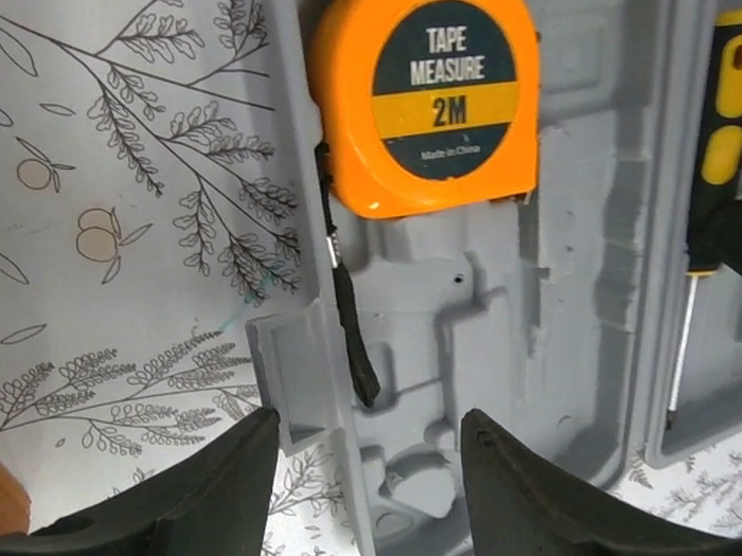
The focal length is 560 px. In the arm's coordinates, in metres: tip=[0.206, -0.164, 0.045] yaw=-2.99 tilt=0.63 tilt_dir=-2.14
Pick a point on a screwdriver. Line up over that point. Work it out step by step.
Screwdriver: at (741, 72)
Spot straight below the gripper: (335, 384)
Gap right in the image ≈ 0.136 m
Gap up in the image ≈ 0.088 m
Image right, in the arm's axes = (cos(yaw), sin(yaw)) = (cos(-2.99), sin(-2.99)) = (-0.989, -0.151)
Image up, in the arm's axes = (-sin(yaw), cos(yaw)) = (0.151, -0.989)
Move = gap right × image right + gap up × image up = 0.136 × (-0.989, -0.151) + 0.088 × (0.151, -0.989) = (-0.121, -0.108) m
Target = tip + move = (0.206, -0.164) + (-0.121, -0.108) = (0.085, -0.272) m
Distance to move = √((-0.121)² + (-0.108)²) = 0.162 m
Lined up to begin with (within 0.02 m)? 0.162 ≥ 0.02, so no
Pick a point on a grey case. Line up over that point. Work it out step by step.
Grey case: at (532, 314)
Spot straight below the gripper: (335, 384)
Gap right in the image ≈ 0.074 m
Gap up in the image ≈ 0.011 m
Image right, in the arm's axes = (cos(yaw), sin(yaw)) = (cos(-2.99), sin(-2.99)) = (-0.989, -0.151)
Image up, in the arm's axes = (-sin(yaw), cos(yaw)) = (0.151, -0.989)
Move = gap right × image right + gap up × image up = 0.074 × (-0.989, -0.151) + 0.011 × (0.151, -0.989) = (-0.072, -0.022) m
Target = tip + move = (0.206, -0.164) + (-0.072, -0.022) = (0.134, -0.186) m
Distance to move = √((-0.072)² + (-0.022)²) = 0.075 m
Lined up to begin with (within 0.02 m)? 0.075 ≥ 0.02, so no
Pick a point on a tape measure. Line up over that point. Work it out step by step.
Tape measure: at (427, 84)
Spot straight below the gripper: (335, 384)
Gap right in the image ≈ 0.022 m
Gap up in the image ≈ 0.082 m
Image right, in the arm's axes = (cos(yaw), sin(yaw)) = (cos(-2.99), sin(-2.99)) = (-0.989, -0.151)
Image up, in the arm's axes = (-sin(yaw), cos(yaw)) = (0.151, -0.989)
Move = gap right × image right + gap up × image up = 0.022 × (-0.989, -0.151) + 0.082 × (0.151, -0.989) = (-0.009, -0.084) m
Target = tip + move = (0.206, -0.164) + (-0.009, -0.084) = (0.197, -0.248) m
Distance to move = √((-0.009)² + (-0.084)²) = 0.084 m
Lined up to begin with (within 0.02 m)? 0.084 ≥ 0.02, so no
